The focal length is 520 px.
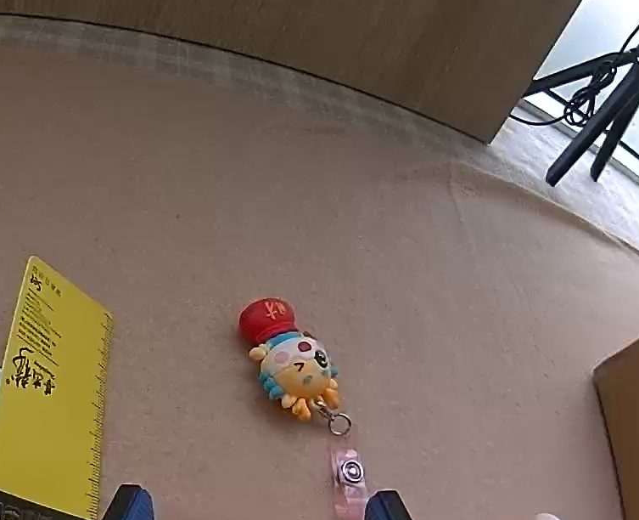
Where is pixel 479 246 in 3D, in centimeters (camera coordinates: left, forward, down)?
(-9.9, 31.5, -1.1)

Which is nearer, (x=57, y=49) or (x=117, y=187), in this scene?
(x=117, y=187)

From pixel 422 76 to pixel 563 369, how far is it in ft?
0.745

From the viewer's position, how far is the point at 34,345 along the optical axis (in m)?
0.125

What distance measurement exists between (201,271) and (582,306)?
273 millimetres

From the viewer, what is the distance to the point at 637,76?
0.406 m

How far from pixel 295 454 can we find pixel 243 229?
0.102 meters

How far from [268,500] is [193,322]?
0.233ft

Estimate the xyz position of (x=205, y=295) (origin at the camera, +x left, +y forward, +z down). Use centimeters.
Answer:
(4.4, 20.1, 1.3)

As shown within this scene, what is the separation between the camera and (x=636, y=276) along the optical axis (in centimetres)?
43.8

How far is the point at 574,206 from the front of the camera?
0.452 meters

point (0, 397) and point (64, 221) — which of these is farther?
point (64, 221)

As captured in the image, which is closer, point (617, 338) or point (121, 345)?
point (121, 345)

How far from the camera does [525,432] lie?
240 millimetres

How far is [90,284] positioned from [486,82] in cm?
33.4

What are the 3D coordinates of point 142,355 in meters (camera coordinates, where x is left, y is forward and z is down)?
(0.062, 0.173, 0.032)

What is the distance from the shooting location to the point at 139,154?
0.233 meters

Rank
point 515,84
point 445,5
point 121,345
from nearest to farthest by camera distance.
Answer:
point 121,345, point 445,5, point 515,84

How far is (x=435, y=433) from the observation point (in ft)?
0.697

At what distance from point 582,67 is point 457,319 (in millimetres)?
343

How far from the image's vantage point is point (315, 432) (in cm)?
18.6

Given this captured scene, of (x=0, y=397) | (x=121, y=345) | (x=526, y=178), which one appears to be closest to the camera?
(x=0, y=397)

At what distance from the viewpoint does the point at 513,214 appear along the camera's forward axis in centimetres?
36.5
